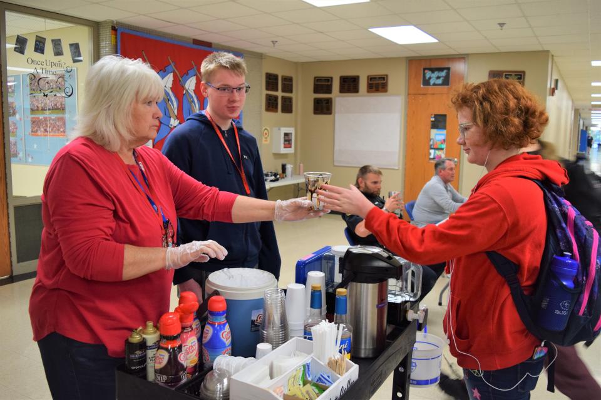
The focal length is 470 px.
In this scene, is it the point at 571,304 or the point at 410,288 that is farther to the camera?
the point at 410,288

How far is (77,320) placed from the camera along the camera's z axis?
4.74ft

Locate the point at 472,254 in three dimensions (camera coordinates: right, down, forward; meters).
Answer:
(0.59, 0.19, 1.62)

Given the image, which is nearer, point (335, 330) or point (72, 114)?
point (335, 330)

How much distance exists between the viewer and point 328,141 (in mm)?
9531

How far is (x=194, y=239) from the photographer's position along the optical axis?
232 centimetres

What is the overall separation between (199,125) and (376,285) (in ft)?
4.20

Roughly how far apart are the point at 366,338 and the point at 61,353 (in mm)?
967

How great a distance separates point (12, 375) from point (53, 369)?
1.97 meters

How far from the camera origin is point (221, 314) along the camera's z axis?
1.38 meters

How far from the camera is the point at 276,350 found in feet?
4.38

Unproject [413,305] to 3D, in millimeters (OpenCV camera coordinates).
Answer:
(484, 454, 2016)

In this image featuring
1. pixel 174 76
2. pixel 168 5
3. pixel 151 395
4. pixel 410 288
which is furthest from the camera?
pixel 174 76

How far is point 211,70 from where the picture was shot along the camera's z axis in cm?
236

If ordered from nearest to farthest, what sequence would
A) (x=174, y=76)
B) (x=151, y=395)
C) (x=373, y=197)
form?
1. (x=151, y=395)
2. (x=373, y=197)
3. (x=174, y=76)

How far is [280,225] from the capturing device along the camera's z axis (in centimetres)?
817

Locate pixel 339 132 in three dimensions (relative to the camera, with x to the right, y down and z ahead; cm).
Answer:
(78, -135, 937)

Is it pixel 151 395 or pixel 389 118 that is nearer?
pixel 151 395

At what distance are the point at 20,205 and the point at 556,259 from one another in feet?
17.9

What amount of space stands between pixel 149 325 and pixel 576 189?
2.30 meters

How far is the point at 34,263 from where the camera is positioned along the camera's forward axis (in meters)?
5.37

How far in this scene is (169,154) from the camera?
2271 millimetres

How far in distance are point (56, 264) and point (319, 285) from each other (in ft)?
2.73
